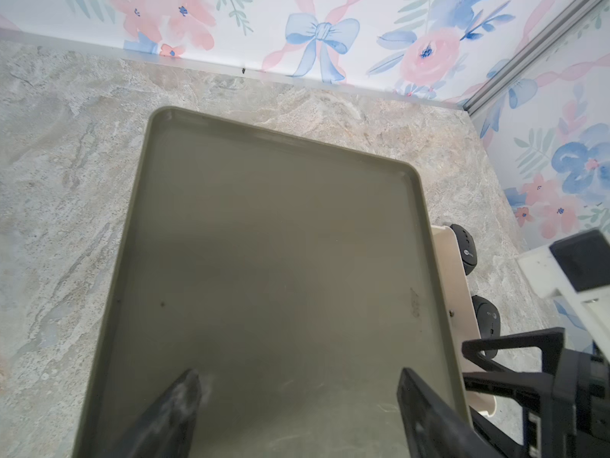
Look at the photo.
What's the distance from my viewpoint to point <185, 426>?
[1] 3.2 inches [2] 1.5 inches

1

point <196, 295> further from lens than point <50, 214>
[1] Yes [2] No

2

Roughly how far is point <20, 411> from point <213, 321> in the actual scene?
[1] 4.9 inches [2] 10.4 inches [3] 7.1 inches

2

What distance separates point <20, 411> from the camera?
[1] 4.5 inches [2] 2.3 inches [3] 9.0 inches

3

